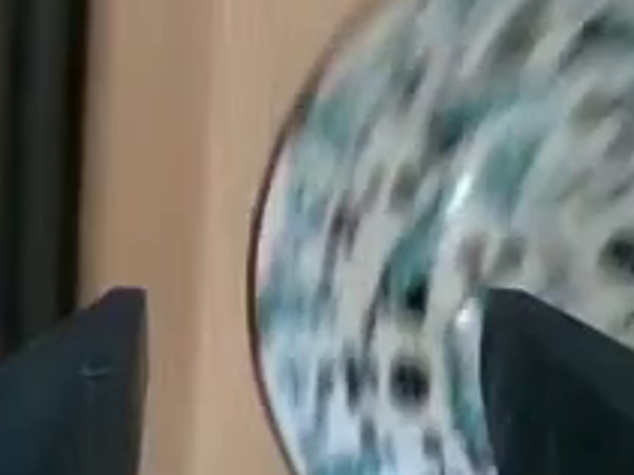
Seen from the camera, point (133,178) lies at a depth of 21.0cm.
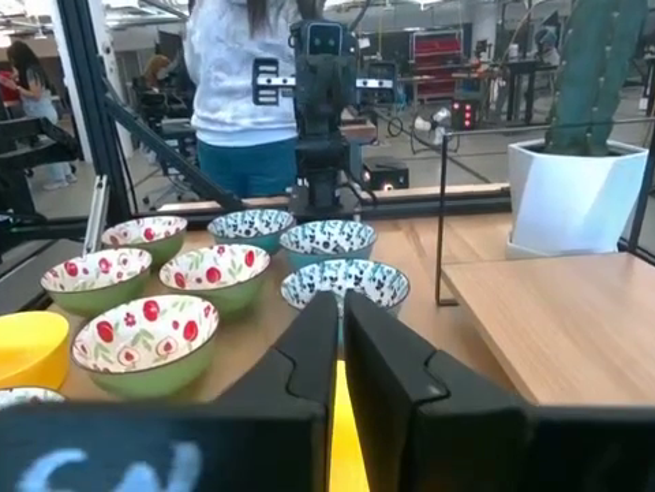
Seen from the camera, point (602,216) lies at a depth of 51.2cm.
